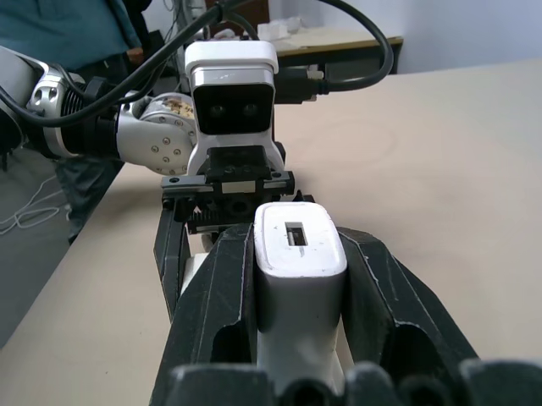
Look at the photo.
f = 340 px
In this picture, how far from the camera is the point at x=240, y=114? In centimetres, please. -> 17.9 cm
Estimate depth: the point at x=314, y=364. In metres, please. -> 0.090 m
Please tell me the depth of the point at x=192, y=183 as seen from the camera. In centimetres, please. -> 17.9 cm
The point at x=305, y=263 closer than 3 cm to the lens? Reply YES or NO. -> NO
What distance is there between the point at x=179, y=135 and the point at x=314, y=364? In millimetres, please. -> 212 mm
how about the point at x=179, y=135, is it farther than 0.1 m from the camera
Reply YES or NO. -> YES
